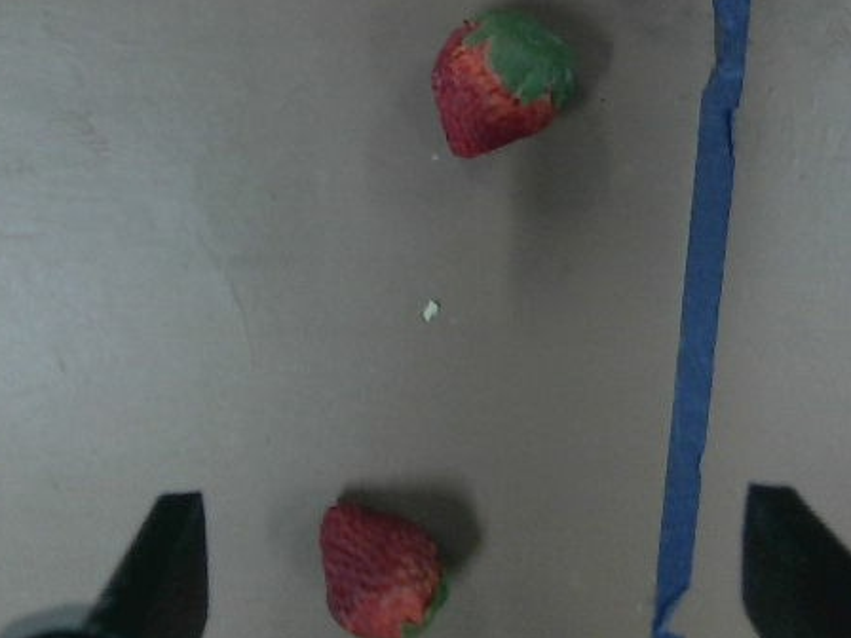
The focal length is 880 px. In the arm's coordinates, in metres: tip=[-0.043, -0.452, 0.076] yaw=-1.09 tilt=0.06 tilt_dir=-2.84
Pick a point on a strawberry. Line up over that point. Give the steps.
Strawberry: at (504, 71)
Going straight down, the gripper lands at: (453, 355)
Error right in the image ≈ 0.011 m
Error up in the image ≈ 0.078 m
Image right, in the arm's axes = (cos(yaw), sin(yaw)) = (cos(-1.09), sin(-1.09)) = (0.462, -0.887)
Image up, in the arm's axes = (-sin(yaw), cos(yaw)) = (0.887, 0.462)
Move = error right × image right + error up × image up = 0.011 × (0.462, -0.887) + 0.078 × (0.887, 0.462) = (0.074, 0.026) m
New position = tip + move = (-0.043, -0.452) + (0.074, 0.026) = (0.031, -0.426) m
Length of the move = √(0.074² + 0.026²) = 0.078 m
Lined up before moving (within 0.02 m)? 0.078 ≥ 0.02, so no
